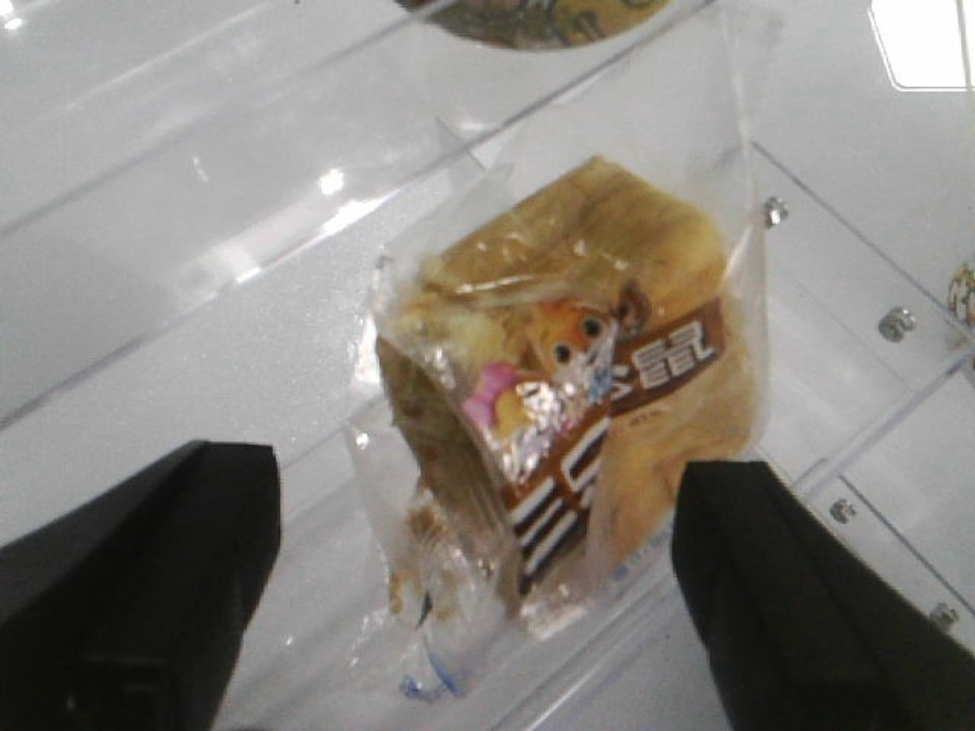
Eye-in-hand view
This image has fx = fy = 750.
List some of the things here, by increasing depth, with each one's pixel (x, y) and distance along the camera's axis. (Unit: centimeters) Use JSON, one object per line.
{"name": "brown snack bag", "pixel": [553, 375], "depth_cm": 12.4}
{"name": "metal screw", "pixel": [943, 616], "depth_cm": 27.4}
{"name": "metal screw", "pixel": [843, 510], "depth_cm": 29.1}
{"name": "metal screw", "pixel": [895, 326], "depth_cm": 32.7}
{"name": "metal screw", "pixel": [776, 210], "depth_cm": 35.5}

